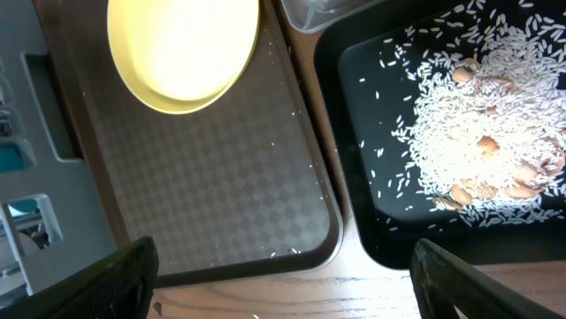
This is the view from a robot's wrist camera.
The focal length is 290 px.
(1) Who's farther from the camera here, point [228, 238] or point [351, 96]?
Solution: point [228, 238]
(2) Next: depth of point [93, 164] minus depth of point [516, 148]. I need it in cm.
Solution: 17.6
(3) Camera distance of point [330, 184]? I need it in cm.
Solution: 25.1
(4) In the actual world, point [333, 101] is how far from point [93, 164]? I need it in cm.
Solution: 33.1
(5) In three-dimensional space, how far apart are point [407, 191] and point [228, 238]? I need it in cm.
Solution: 18.8
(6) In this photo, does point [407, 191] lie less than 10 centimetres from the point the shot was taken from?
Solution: no
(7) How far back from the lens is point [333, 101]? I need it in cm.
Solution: 23.6
